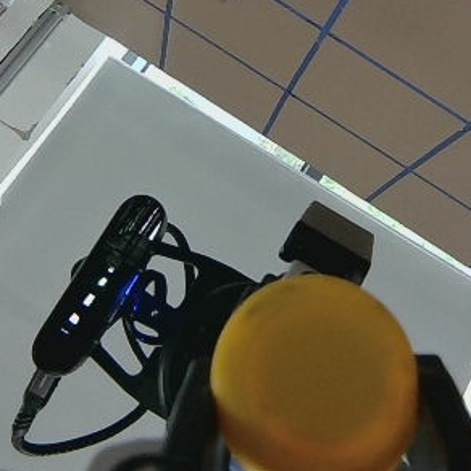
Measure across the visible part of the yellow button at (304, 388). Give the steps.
Actual span ≈ 3.9 cm
Edge pixels: (212, 388), (416, 388)
Apparent span = 416 − 212 = 204 px
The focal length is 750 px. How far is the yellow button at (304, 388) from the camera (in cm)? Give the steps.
Depth = focal length × actual span ÷ apparent span = 750 × 3.9 ÷ 204 = 14.3 cm
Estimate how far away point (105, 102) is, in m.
2.399
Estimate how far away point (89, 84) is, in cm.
241.4
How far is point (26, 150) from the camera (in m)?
2.353
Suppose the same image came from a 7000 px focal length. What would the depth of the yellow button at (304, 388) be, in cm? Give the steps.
Depth = focal length × actual span ÷ apparent span = 7000 × 3.9 ÷ 204 = 133.8 cm
